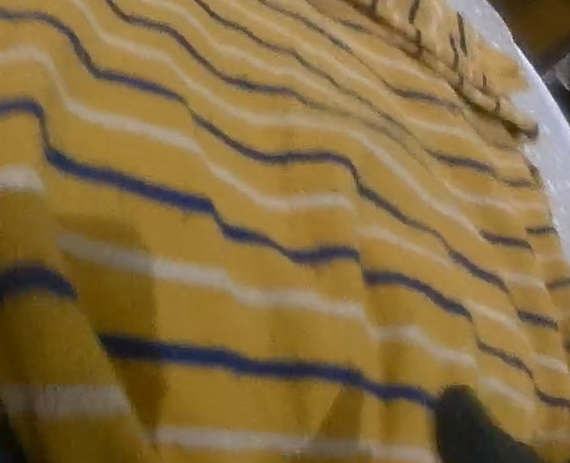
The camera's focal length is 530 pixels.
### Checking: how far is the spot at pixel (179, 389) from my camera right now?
Depth: 113 millimeters.

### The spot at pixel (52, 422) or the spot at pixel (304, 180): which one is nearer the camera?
It looks like the spot at pixel (52, 422) is nearer.

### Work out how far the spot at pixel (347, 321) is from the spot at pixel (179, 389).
60 millimeters or so.

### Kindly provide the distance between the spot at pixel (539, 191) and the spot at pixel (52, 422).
approx 368 millimeters

